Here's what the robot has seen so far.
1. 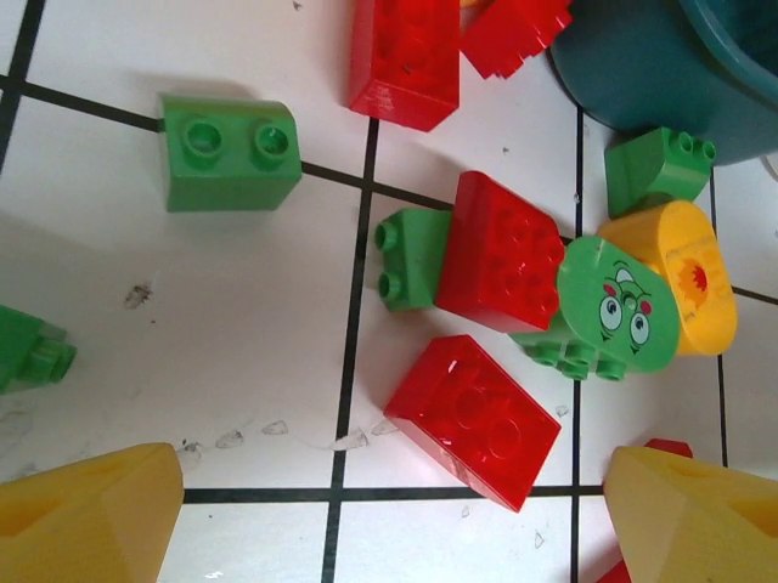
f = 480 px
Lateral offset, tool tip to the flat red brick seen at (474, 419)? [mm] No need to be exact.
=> 25mm to the right
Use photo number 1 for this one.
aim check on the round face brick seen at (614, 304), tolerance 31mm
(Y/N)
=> N
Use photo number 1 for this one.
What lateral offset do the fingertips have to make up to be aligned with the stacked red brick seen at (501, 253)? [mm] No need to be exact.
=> 32mm to the right
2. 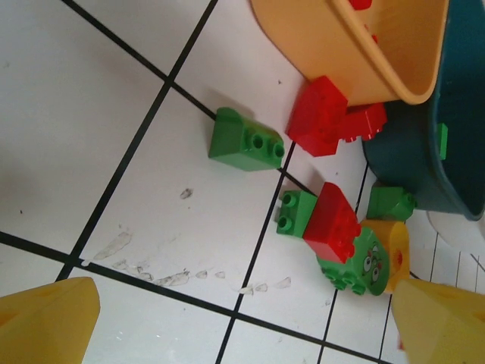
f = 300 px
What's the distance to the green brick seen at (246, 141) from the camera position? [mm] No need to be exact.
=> 155mm
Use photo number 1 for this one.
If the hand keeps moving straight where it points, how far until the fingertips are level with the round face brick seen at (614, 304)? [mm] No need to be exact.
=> 77mm
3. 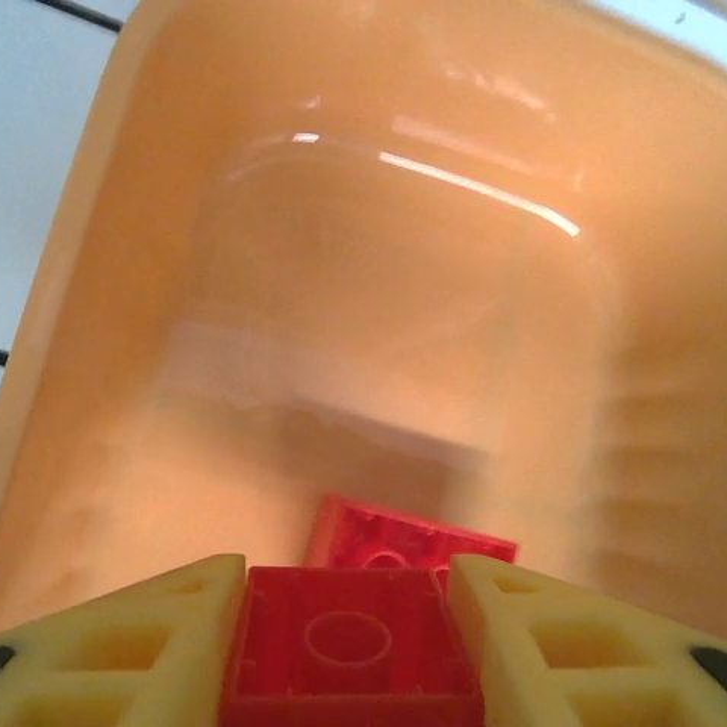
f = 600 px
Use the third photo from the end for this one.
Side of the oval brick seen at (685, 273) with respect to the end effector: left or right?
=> right
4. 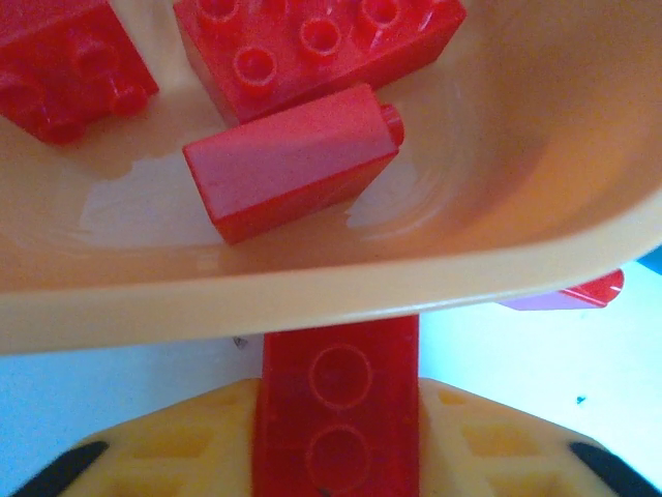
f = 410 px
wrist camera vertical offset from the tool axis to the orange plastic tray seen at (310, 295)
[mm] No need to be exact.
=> 50mm up
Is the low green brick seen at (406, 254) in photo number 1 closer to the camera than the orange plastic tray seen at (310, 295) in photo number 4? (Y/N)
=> N
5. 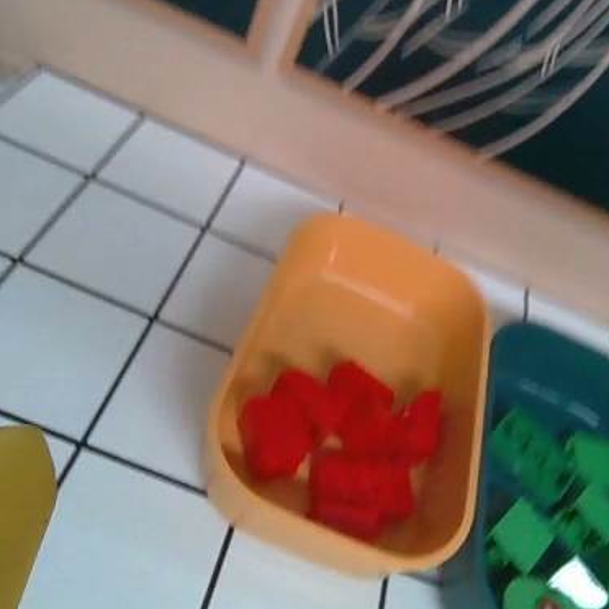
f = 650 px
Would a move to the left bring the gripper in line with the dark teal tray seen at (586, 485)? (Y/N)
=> N
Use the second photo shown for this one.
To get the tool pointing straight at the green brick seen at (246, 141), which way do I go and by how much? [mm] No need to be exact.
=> 1mm to the right, then 23mm up
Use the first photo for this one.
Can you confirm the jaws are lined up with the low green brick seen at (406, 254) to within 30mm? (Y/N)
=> Y
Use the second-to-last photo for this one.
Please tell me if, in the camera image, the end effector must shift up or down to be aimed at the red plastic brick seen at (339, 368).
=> up
